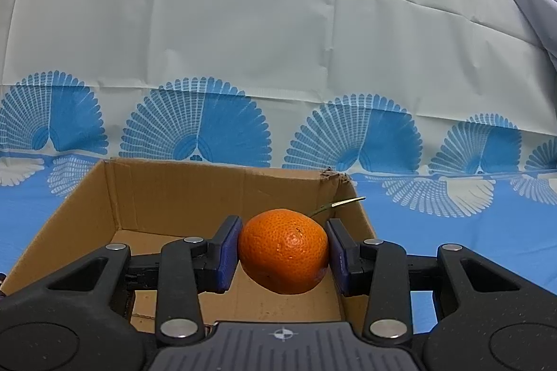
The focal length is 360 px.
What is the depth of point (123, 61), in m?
0.58
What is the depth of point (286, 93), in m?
0.63
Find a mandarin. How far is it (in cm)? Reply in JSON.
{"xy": [281, 244], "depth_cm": 10.9}
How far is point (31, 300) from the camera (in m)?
0.05
